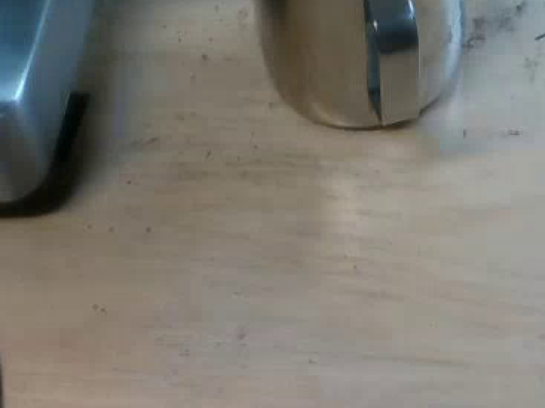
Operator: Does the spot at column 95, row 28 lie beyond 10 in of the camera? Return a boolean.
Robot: True
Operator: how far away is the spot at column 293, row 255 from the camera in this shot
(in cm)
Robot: 32.0 cm.
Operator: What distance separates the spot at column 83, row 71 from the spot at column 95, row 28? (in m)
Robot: 0.026 m.
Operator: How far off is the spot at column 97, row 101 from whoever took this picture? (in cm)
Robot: 38.0 cm.
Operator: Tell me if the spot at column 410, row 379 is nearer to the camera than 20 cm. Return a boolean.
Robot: False
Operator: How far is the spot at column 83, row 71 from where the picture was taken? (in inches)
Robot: 15.4 in.
